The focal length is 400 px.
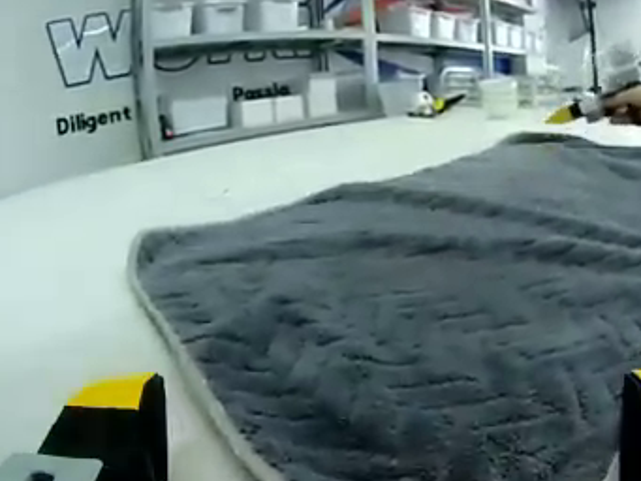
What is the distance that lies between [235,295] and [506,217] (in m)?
0.202

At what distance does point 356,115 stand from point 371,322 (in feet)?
8.399

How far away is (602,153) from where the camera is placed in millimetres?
445

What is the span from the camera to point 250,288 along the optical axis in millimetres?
216

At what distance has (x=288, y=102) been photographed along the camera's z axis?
2.561 meters

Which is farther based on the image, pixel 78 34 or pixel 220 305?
pixel 78 34

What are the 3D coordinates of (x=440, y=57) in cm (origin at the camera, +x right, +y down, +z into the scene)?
(119.8, -189.4, 367.2)

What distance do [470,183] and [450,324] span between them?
25.1cm

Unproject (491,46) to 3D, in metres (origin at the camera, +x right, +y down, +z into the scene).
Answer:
(1.563, -1.834, 3.178)

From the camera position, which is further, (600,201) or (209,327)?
(600,201)

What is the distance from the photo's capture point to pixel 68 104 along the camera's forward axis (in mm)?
2042

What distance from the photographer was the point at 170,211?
17.01 inches

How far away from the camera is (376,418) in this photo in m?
0.117

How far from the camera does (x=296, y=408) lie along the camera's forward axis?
0.416ft

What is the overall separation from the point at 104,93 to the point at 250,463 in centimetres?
266.5

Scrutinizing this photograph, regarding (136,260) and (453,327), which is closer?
(453,327)

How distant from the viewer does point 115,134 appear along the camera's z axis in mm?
2278

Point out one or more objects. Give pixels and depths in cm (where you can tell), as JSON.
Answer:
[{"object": "white tabletop", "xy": [27, 303]}, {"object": "grey towel", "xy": [442, 320], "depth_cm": 16.7}]
